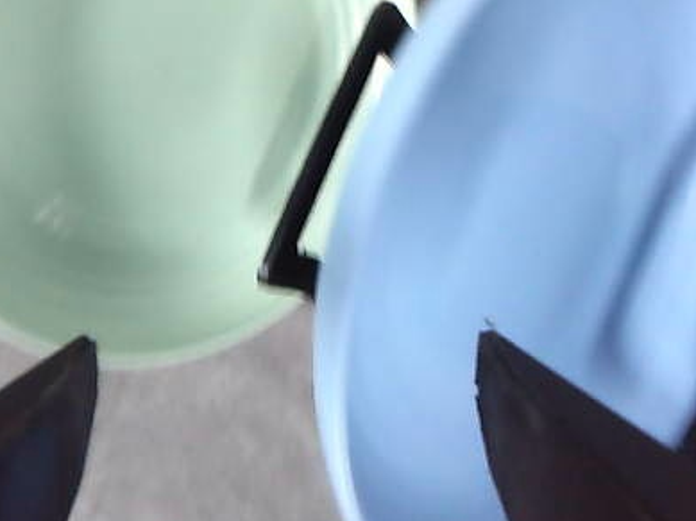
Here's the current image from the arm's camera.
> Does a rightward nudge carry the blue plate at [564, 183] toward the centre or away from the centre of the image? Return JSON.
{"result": "away from the centre"}
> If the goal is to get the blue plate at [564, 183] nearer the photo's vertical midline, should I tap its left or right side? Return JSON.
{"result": "right"}
